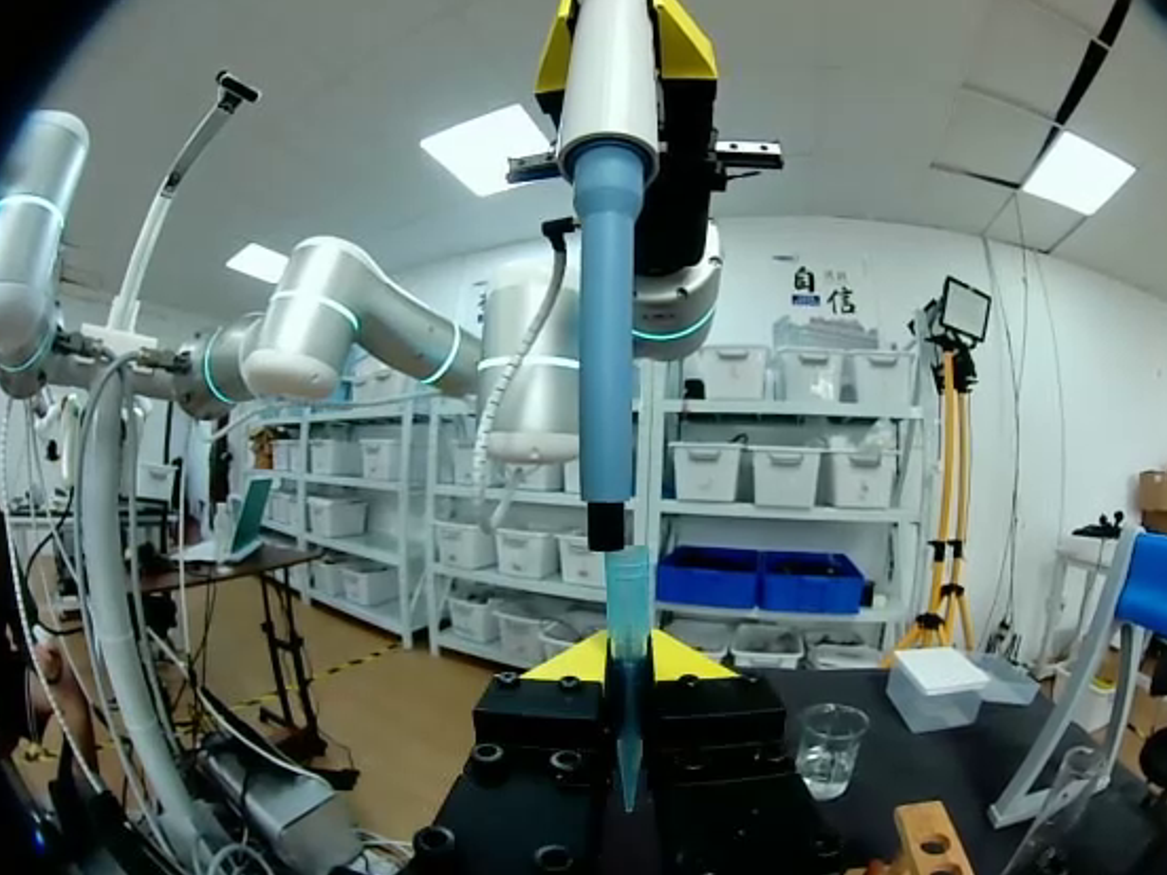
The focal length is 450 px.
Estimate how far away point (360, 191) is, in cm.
192.2
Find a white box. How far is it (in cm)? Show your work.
Location: (705, 466)
Opposite edges: (675, 472), (736, 472)
Span in pixels = 736 - 675 = 61 px
Actual span ~ 24.5 cm
Depth = focal length * actual span / span in pixels = 450 * 24.5 / 61 = 180.7 cm
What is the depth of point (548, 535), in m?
2.052
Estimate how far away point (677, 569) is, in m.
1.789
